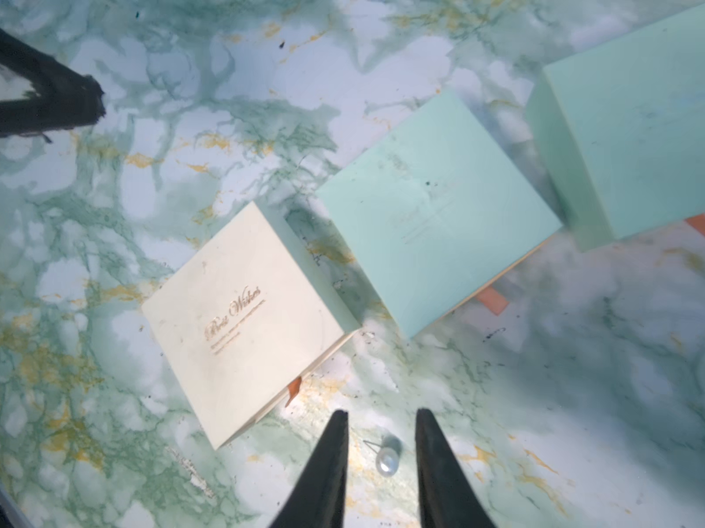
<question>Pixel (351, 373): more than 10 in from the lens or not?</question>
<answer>No</answer>
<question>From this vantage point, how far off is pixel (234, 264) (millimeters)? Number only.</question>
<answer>174</answer>
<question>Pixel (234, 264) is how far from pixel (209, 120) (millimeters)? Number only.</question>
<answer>130</answer>
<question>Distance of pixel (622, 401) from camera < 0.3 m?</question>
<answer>Yes</answer>
